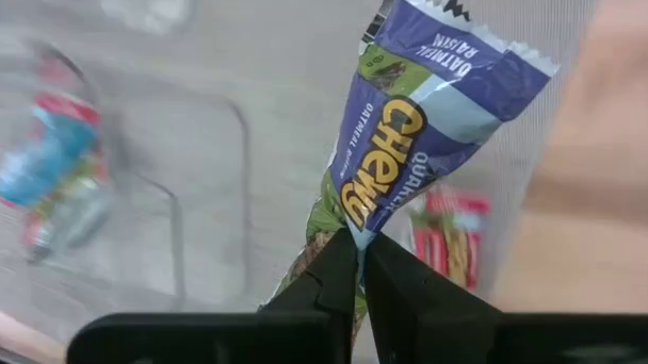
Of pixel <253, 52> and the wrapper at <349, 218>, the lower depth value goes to the wrapper at <349, 218>.
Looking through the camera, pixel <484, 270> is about 197mm away.
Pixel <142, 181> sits 266mm from the camera.
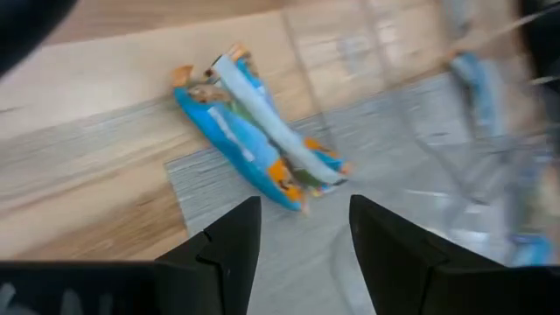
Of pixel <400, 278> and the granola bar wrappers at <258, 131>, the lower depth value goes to pixel <400, 278>.
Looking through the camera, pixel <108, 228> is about 180mm away.
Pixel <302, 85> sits 255mm from the camera.
